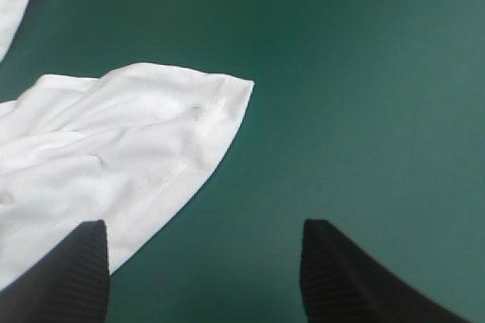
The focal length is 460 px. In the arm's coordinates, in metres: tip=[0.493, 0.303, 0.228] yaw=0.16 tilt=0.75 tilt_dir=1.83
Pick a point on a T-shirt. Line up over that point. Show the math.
T-shirt: pixel (18, 172)
Spot straight below the gripper: (219, 287)
Error right in the picture ≈ -0.112 m
Error up in the picture ≈ 0.059 m
Picture right, in the arm's axes = (cos(yaw), sin(yaw)) = (cos(0.16), sin(0.16)) = (0.987, 0.159)
Picture up, in the arm's axes = (-sin(yaw), cos(yaw)) = (-0.159, 0.987)
Move = error right · picture right + error up · picture up = -0.112 · (0.987, 0.159) + 0.059 · (-0.159, 0.987) = (-0.120, 0.040) m
New position = tip + move = (0.493, 0.303) + (-0.120, 0.040) = (0.373, 0.343) m
Distance to move = √((-0.120)² + 0.040²) = 0.126 m
Lined up to begin with (within 0.02 m)? 0.126 ≥ 0.02, so no
